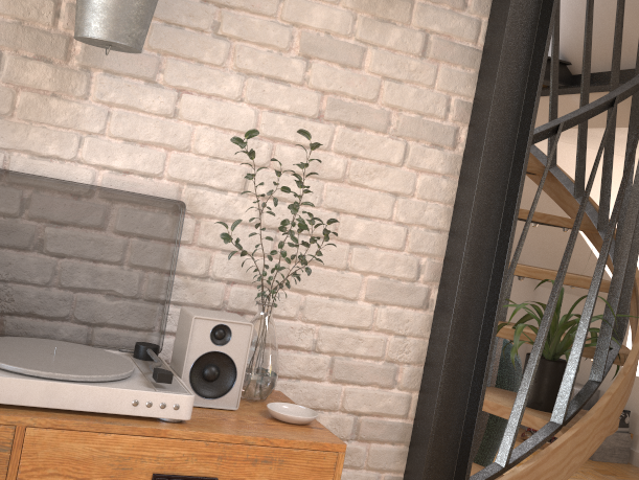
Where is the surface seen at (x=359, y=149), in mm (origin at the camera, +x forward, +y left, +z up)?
(2325, -100, 230)

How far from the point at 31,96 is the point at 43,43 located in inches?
4.7

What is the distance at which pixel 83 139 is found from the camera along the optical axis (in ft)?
6.83

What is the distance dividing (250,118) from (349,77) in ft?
0.91

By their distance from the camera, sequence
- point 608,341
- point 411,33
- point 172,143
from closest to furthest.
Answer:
1. point 172,143
2. point 411,33
3. point 608,341

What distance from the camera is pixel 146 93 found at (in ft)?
6.96

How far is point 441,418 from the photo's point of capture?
2.44 m

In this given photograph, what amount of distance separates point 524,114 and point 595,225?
165 cm

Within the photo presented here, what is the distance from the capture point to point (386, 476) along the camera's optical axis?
244 centimetres

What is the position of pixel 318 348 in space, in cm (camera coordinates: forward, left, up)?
(234, 0, -27)

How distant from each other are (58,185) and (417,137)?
904mm

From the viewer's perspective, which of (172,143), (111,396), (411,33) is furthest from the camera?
(411,33)

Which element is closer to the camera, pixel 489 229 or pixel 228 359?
pixel 228 359

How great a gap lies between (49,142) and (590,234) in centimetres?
271

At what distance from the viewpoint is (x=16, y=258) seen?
2.04m

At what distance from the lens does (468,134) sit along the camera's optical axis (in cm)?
242

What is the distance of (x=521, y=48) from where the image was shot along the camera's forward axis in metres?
2.41

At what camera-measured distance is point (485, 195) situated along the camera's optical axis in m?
2.42

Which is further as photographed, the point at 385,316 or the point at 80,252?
the point at 385,316

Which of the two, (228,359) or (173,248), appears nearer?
(228,359)

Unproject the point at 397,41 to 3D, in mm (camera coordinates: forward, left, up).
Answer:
(2331, -199, 505)

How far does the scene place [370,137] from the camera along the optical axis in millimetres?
2332

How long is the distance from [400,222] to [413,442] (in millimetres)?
578
